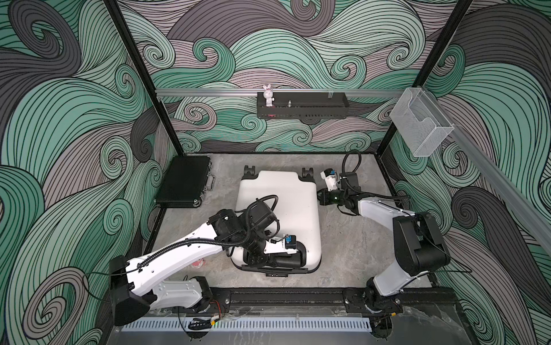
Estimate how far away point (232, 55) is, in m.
0.86
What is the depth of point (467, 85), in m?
0.73
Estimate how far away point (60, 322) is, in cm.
56.0
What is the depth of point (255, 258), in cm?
59.1
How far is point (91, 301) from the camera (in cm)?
65.3
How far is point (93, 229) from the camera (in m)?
0.67
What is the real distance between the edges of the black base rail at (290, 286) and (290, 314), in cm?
8.5
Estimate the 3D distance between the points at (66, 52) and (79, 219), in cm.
47.2
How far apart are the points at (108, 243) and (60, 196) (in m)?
0.25
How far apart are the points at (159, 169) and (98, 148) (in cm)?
37.7
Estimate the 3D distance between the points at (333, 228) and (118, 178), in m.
0.89
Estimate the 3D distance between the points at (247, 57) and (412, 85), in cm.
75.0
